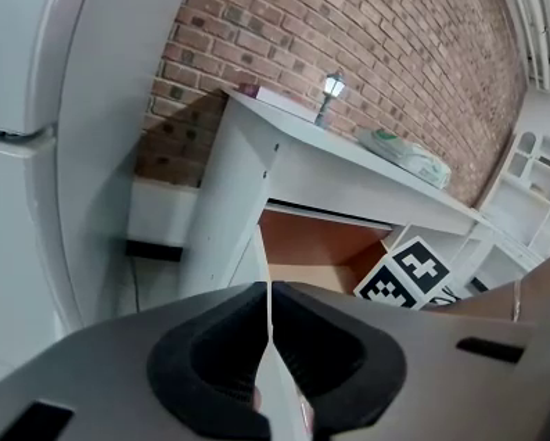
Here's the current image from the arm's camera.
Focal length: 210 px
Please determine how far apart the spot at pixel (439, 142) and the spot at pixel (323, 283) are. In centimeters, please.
Roughly 134.5 cm in a straight line.
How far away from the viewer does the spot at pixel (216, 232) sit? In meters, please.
Somewhere near 0.373 m.
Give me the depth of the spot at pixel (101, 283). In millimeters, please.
Around 374 mm.
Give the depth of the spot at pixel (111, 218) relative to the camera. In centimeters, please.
That's 39.4 cm.
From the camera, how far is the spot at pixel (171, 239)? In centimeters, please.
Around 79.5 cm.
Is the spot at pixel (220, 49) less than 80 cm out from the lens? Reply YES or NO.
YES.
